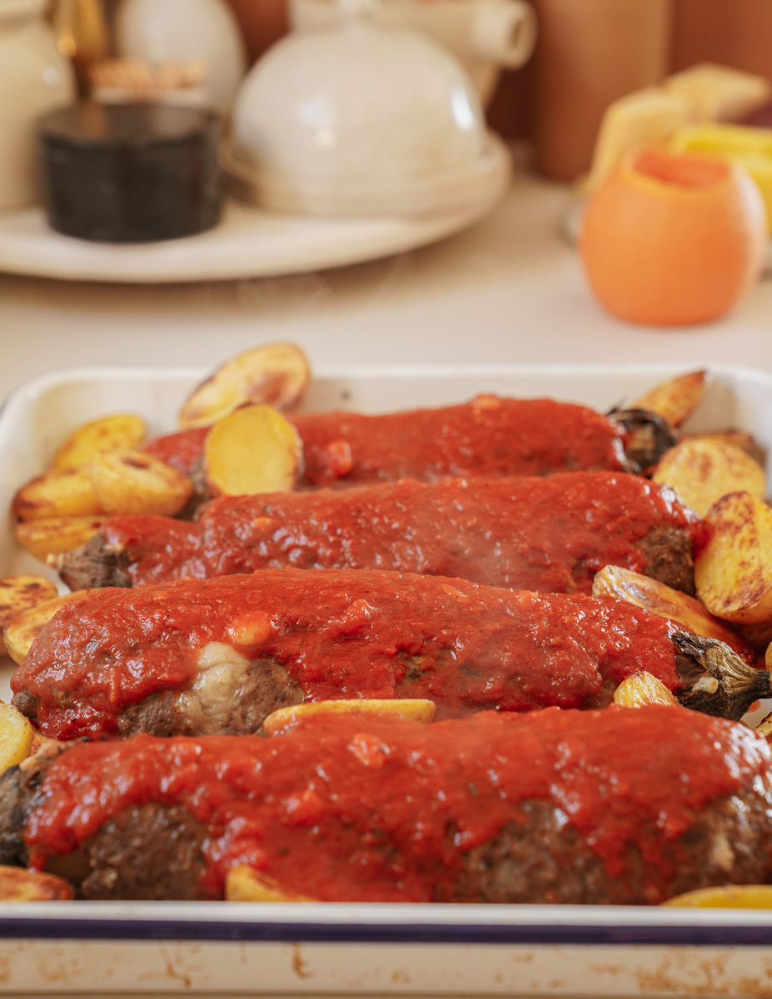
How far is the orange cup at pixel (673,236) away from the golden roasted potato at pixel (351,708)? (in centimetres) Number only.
34.7

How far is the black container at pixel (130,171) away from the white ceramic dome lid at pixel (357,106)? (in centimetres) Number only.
11.1

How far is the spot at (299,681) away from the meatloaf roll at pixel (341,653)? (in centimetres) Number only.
1.5

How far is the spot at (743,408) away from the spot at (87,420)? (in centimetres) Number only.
24.5

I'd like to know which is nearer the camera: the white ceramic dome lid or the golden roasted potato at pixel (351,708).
golden roasted potato

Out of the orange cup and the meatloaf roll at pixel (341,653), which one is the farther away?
orange cup

